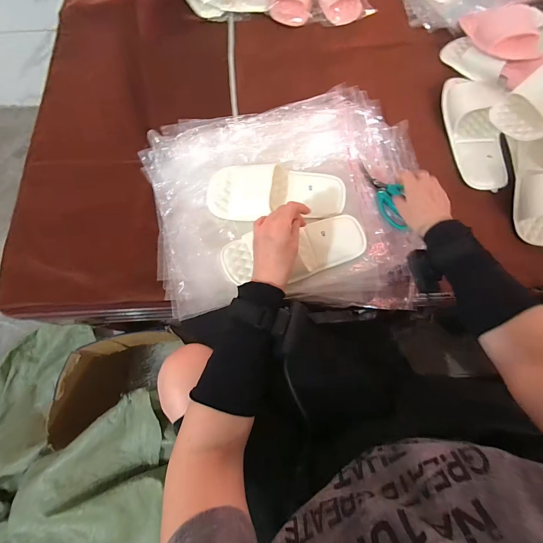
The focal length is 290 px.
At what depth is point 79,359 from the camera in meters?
0.887

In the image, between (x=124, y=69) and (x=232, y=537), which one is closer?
(x=232, y=537)

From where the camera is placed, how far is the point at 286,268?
1.293ft

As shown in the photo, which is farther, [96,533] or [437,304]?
[96,533]

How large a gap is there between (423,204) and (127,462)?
910 millimetres

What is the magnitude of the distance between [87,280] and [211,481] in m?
0.590

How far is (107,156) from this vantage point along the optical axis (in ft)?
2.443

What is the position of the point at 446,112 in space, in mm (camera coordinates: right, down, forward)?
(365, -332, 611)

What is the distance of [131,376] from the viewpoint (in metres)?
1.105

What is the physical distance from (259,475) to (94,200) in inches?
27.44

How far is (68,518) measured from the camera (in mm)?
690

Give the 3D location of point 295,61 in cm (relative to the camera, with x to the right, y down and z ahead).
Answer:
(5.8, -49.6, 69.0)

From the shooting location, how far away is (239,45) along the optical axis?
0.700 metres

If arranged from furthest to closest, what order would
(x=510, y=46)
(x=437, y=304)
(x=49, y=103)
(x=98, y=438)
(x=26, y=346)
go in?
(x=26, y=346), (x=98, y=438), (x=49, y=103), (x=510, y=46), (x=437, y=304)

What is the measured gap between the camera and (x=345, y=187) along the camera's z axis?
0.553 metres

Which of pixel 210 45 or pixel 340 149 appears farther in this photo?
pixel 210 45

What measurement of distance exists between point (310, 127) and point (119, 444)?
0.881m

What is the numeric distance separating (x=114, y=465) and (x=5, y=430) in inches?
27.21

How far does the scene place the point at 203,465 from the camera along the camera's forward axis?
30.1 centimetres

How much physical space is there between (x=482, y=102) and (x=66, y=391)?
124.9cm

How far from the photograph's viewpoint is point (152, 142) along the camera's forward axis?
19.37 inches

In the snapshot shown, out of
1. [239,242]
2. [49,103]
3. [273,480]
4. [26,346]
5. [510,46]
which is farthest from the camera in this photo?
[26,346]

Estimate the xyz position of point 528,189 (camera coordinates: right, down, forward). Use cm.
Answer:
(46.9, -15.0, 53.4)
